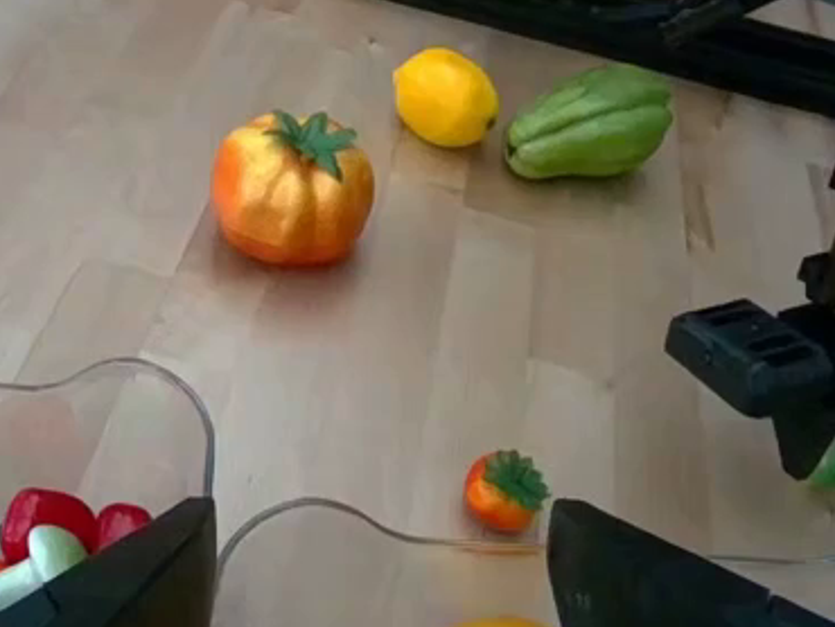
Report the orange tomato-like fruit at (289, 168)'s offset above or below the gripper's aim line in the gripper's own frame. Measure in centimetres.

From the hand camera's perspective, the orange tomato-like fruit at (289, 168) is offset from the gripper centerline by 4.1 centimeters up.

Before grasping, in my camera's picture, do I need to go up or down to point straight at the yellow fruit at (445, 98)?

Pointing the TCP at the yellow fruit at (445, 98) means moving it in the image up.

hmm, the small red pepper at (44, 506)... left of my hand or right?

Relative to the gripper, the small red pepper at (44, 506) is on the left.

